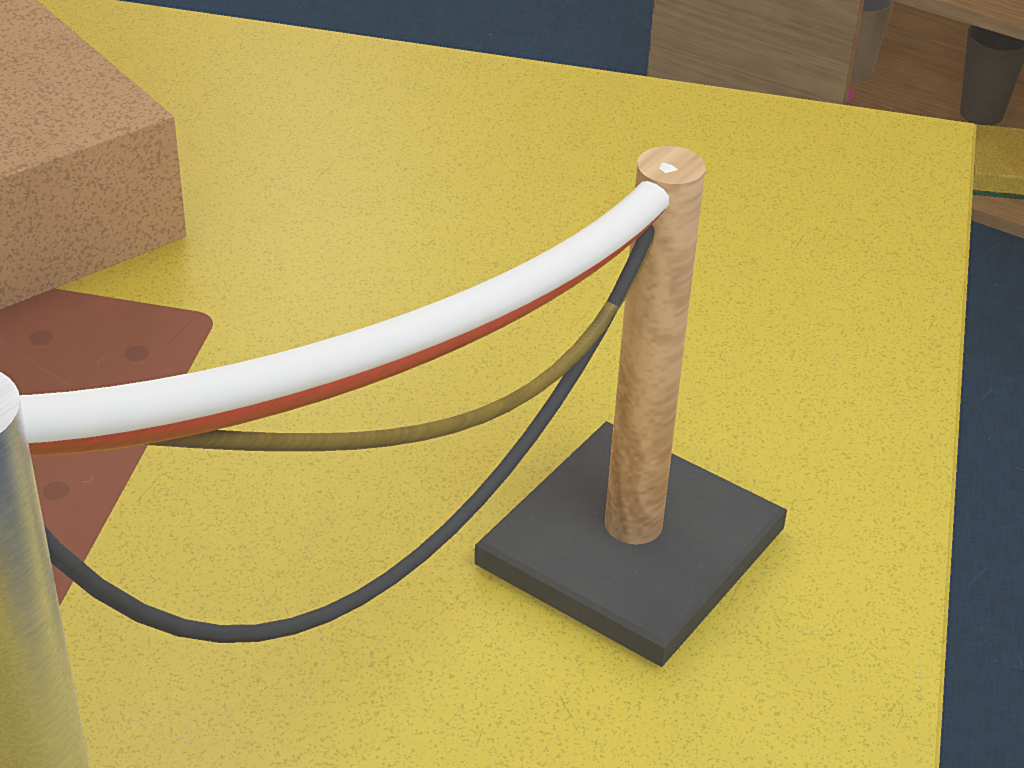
The z-distance from the camera to the spot at (946,547) is 0.760 m.
The estimated distance from the spot at (985,375) to the spot at (57,386) is 1.340 m.
Relative to the camera, the spot at (415,515) sits at a depth of 0.765 m.
